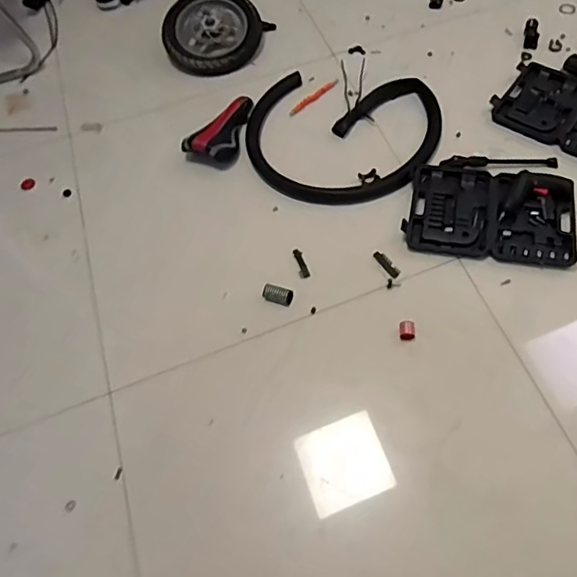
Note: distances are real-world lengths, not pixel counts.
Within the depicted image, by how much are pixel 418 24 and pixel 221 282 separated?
102.7 centimetres

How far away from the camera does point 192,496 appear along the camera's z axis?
1.036 meters

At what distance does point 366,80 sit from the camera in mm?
1463

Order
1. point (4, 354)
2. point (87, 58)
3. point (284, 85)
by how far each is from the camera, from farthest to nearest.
1. point (87, 58)
2. point (284, 85)
3. point (4, 354)

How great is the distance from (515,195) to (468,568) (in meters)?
0.777

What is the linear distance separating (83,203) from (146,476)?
715 mm

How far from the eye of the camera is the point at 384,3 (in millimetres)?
1632

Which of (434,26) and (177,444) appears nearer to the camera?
(177,444)

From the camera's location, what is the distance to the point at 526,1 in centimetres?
154.0

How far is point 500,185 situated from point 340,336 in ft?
1.741

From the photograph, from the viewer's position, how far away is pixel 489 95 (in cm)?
135.9

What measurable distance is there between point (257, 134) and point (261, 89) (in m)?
0.165

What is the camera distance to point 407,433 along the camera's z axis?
1.017 meters

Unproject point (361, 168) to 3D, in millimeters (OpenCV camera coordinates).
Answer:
(189, -306, 1326)

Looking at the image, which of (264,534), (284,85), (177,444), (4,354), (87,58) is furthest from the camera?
(87,58)

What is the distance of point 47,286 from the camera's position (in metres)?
1.328

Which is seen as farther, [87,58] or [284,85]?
[87,58]

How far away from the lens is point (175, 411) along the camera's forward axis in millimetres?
1119

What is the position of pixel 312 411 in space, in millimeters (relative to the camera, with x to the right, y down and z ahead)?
(54, 239, 1069)

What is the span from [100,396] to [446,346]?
71.4 cm

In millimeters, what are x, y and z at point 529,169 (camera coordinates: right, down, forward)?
(586, -289, 1219)

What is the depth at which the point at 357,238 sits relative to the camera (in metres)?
1.240

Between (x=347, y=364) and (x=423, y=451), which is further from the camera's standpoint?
(x=347, y=364)
